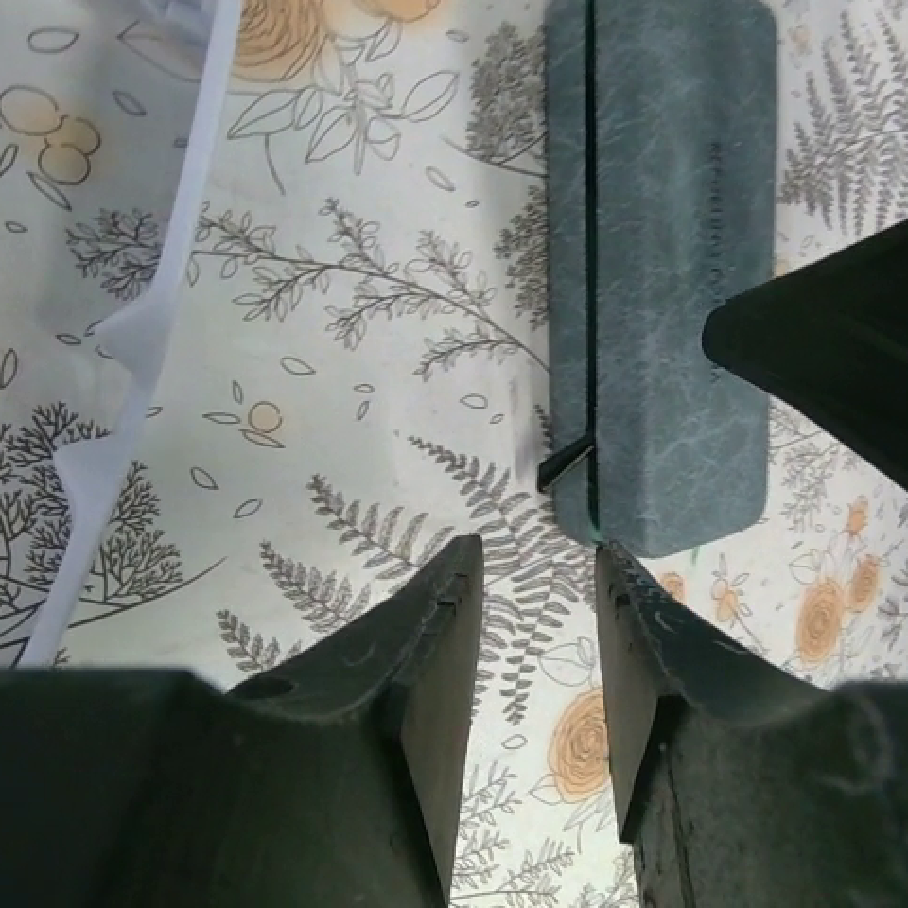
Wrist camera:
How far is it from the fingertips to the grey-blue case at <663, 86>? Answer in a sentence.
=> The grey-blue case at <663, 86> lies roughly 4.9 inches from the fingertips.
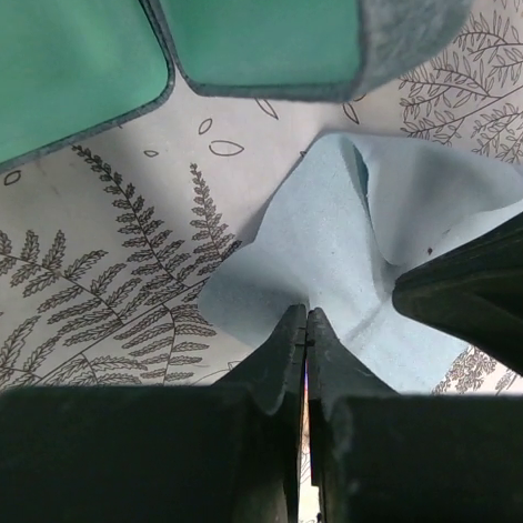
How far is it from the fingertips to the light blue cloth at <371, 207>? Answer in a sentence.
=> The light blue cloth at <371, 207> lies roughly 1.8 inches from the fingertips.
